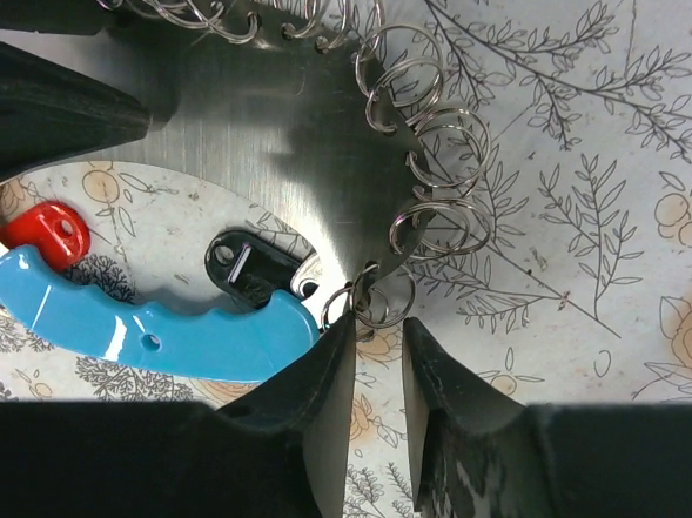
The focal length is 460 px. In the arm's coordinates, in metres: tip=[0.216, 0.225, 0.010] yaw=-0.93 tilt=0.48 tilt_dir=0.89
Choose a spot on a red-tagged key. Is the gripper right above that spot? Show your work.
Red-tagged key: pixel (51, 226)
Where the gripper would land: (380, 318)
Error right in the image: about -0.113 m
Error up in the image: about 0.029 m
Image right, in the arm's axes = (cos(yaw), sin(yaw)) = (cos(-0.93), sin(-0.93)) = (0.598, -0.802)
Image up, in the arm's axes = (-sin(yaw), cos(yaw)) = (0.802, 0.598)
Move = error right * image right + error up * image up = -0.113 * (0.598, -0.802) + 0.029 * (0.802, 0.598) = (-0.044, 0.108) m
Goal = tip + move = (0.216, 0.225) + (-0.044, 0.108) = (0.172, 0.333) m
Distance to move = sqrt((-0.044)^2 + 0.108^2) = 0.117 m
Lined up (within 0.02 m)? 0.117 >= 0.02, so no
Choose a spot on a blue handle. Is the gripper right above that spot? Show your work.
Blue handle: pixel (217, 345)
Where the gripper would land: (380, 318)
Error right in the image: about -0.054 m
Error up in the image: about -0.009 m
Image right, in the arm's axes = (cos(yaw), sin(yaw)) = (cos(-0.93), sin(-0.93)) = (0.598, -0.802)
Image up, in the arm's axes = (-sin(yaw), cos(yaw)) = (0.802, 0.598)
Move = error right * image right + error up * image up = -0.054 * (0.598, -0.802) + (-0.009) * (0.802, 0.598) = (-0.040, 0.038) m
Goal = tip + move = (0.216, 0.225) + (-0.040, 0.038) = (0.176, 0.263) m
Distance to move = sqrt((-0.040)^2 + 0.038^2) = 0.055 m
Lined up (within 0.02 m)? 0.055 >= 0.02, so no
